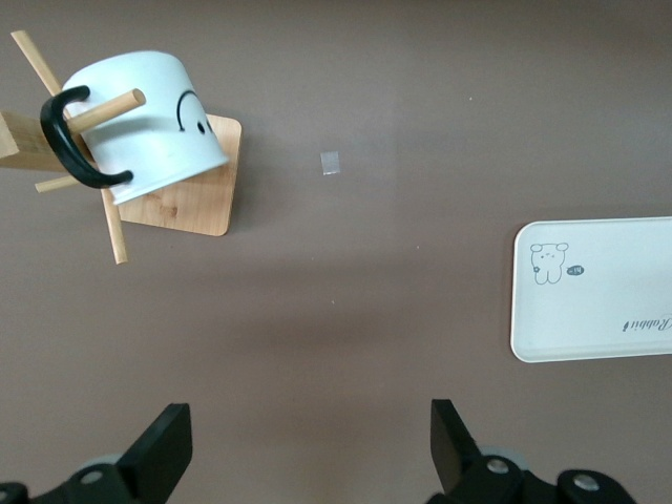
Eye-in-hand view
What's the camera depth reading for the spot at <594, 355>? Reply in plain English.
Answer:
The distance between the lens and the spot at <594, 355> is 63.8cm.
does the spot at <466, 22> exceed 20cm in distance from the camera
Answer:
Yes.
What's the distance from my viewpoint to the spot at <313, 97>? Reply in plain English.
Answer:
The camera depth at the spot at <313, 97> is 55.2cm.
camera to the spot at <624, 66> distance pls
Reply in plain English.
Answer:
The depth of the spot at <624, 66> is 57.5cm.
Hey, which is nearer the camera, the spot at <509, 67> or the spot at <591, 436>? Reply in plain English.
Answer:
Between the spot at <509, 67> and the spot at <591, 436>, the one more in the foreground is the spot at <509, 67>.
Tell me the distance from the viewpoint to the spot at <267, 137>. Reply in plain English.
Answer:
The spot at <267, 137> appears at a camera distance of 55.6cm.
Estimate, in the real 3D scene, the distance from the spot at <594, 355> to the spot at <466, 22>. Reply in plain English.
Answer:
The spot at <594, 355> and the spot at <466, 22> sit about 53.6cm from each other.
